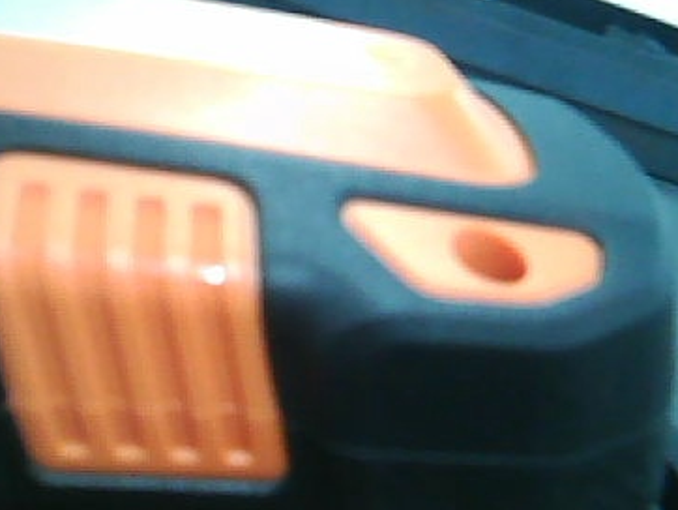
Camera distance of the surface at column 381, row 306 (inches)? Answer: Approx. 2.4 inches
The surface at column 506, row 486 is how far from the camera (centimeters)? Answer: Approx. 6.9 centimeters
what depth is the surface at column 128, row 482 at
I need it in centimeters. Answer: Approx. 7.0 centimeters
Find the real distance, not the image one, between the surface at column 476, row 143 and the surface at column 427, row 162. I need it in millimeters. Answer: Approx. 6 millimeters
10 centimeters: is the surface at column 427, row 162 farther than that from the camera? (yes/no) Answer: No
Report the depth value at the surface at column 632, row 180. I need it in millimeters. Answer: Approx. 77 millimeters
